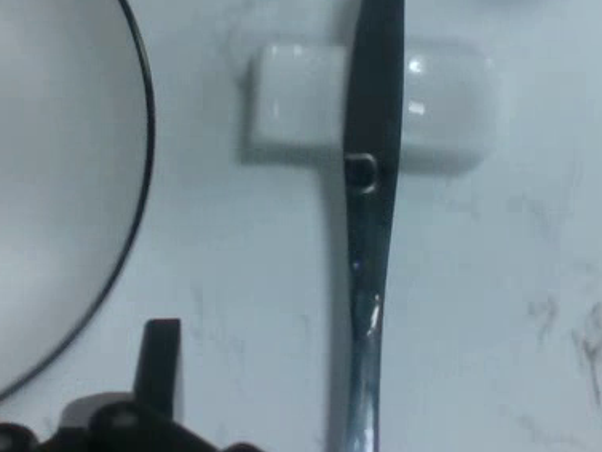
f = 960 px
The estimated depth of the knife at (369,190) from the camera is 29.6 cm.
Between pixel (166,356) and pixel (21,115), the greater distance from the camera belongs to pixel (21,115).
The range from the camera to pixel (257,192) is 30.1 cm.
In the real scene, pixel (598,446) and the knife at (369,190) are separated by 10.4 cm, point to point.
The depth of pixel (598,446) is 30.7 cm.
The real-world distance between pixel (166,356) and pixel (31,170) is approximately 15.6 cm.
